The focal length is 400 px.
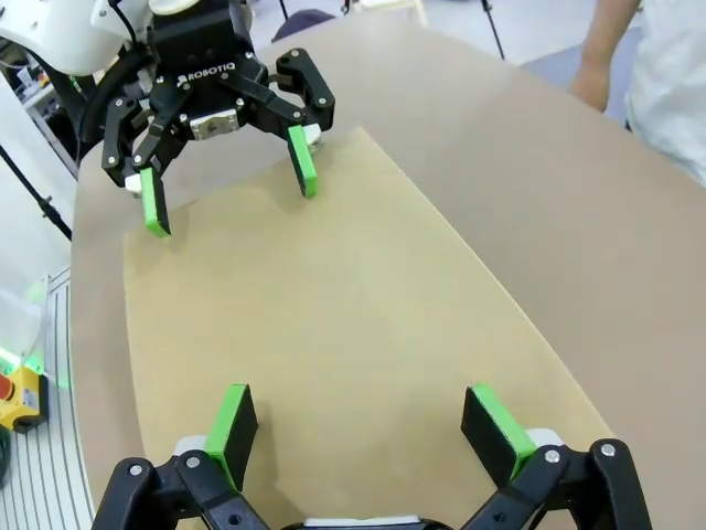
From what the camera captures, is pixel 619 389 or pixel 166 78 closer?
pixel 619 389

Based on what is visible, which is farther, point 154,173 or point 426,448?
point 154,173

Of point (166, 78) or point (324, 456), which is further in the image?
point (166, 78)

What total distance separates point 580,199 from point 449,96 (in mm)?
196

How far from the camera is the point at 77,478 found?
1.217 ft

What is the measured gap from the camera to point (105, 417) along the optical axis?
269mm

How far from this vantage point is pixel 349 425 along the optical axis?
0.13 m

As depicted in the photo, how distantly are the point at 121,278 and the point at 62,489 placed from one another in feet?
1.03

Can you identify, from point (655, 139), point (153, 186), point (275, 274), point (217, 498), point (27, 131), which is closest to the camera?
point (217, 498)

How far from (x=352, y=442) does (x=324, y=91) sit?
0.648 ft

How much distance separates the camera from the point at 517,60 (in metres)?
2.23

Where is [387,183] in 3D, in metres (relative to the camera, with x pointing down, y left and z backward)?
(-0.047, -0.018, -0.206)

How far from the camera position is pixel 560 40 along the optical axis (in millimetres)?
2222

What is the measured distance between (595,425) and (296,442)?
109 millimetres

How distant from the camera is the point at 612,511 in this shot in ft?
0.21

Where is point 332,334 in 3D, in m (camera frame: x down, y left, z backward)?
(0.024, 0.009, -0.158)

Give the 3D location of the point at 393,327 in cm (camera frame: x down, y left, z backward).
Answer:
(2.1, -1.5, -15.6)

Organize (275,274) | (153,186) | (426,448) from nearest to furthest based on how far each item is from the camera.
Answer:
(426,448)
(275,274)
(153,186)

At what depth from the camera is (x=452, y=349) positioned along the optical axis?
14.7 cm

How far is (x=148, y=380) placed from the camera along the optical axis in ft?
0.51

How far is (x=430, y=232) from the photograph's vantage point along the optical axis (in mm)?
182

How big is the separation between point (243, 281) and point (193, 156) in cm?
34.4

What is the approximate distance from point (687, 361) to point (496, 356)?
0.582 ft
